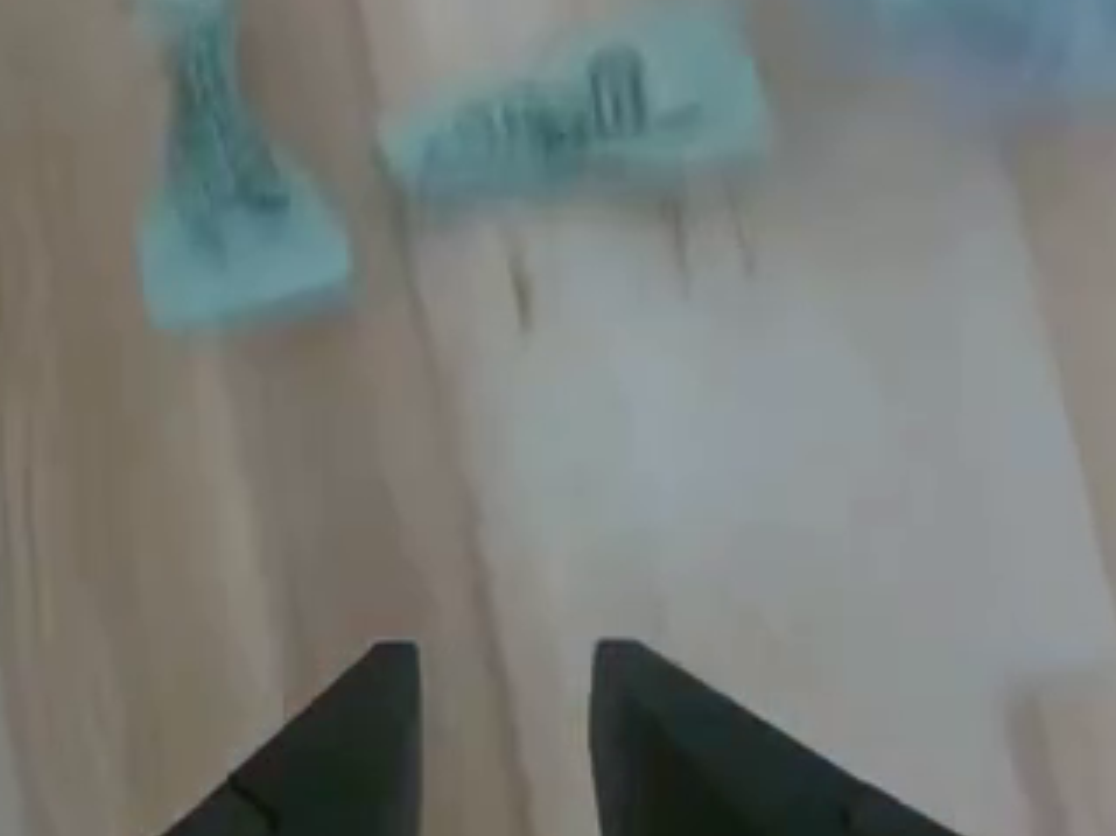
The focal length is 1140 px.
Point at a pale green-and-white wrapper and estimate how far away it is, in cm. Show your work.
Location: (641, 110)
Opposite edges: (395, 175), (754, 70)
Apparent size = sqrt((754 - 395)^2 + (175 - 70)^2) = 374 px
True size: about 6.0 cm
Distance = focal length * true size / apparent size = 1140 * 6.0 / 374 = 18.3 cm
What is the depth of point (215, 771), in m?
0.174
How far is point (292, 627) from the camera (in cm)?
17.6
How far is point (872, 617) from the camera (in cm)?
17.5
